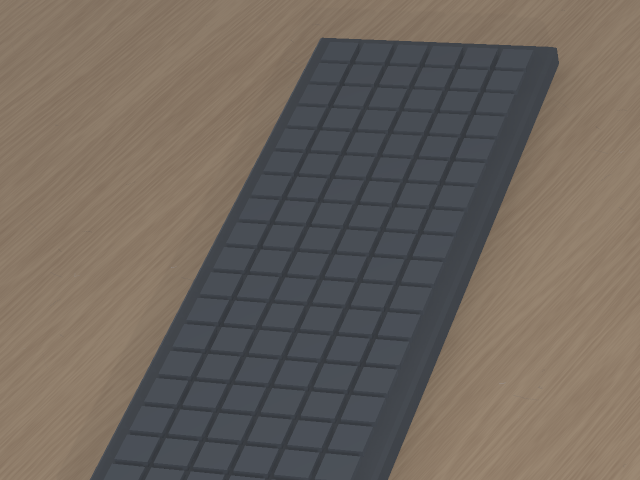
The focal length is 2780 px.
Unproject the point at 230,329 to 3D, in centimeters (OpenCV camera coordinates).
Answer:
(-4.2, 4.2, 129.0)

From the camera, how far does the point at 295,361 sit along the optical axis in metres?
1.264

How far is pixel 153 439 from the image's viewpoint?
1239mm

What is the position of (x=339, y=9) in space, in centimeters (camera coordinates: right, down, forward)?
(1.1, -12.6, 151.6)

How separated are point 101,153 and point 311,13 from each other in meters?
0.151

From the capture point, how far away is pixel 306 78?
1.445 m

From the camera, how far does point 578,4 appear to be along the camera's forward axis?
4.855 ft

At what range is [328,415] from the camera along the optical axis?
1.231 meters

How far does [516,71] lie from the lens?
1.412 m

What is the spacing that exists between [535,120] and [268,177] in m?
0.140

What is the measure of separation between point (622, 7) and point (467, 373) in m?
0.292

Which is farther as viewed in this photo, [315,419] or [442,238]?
[442,238]

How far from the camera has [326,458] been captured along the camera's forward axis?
1.210 metres

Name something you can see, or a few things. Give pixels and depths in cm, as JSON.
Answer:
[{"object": "keyboard", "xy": [337, 267], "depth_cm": 131.2}]

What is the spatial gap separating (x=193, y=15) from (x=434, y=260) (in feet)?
0.961

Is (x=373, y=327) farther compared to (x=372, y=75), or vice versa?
(x=372, y=75)

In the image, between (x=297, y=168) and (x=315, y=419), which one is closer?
(x=315, y=419)

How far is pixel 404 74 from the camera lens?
1.427m
